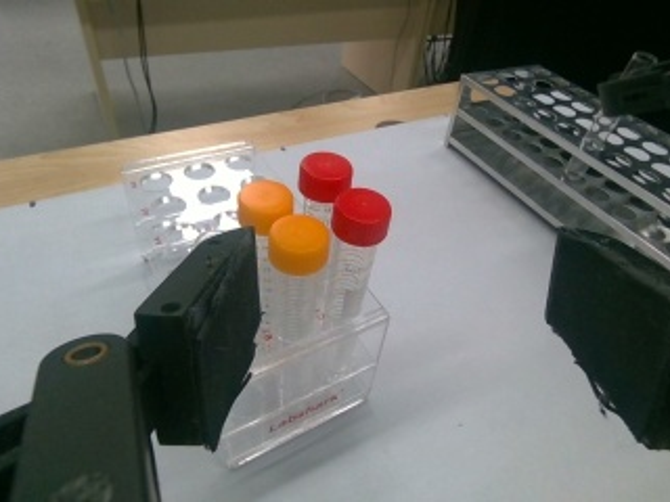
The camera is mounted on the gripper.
shallower of the surface at (329, 97) and the surface at (323, 452)	The surface at (323, 452).
the surface at (30, 128) depth (from camera)	166.7 cm.
spatial distance the surface at (323, 452) to the surface at (80, 53)	250.5 cm.
the surface at (476, 268) to the surface at (329, 97) straight line	185.6 cm.
range delta the surface at (539, 49) minus the surface at (386, 264)	84.4 cm.
measured depth of the surface at (80, 53)	217.8 cm.
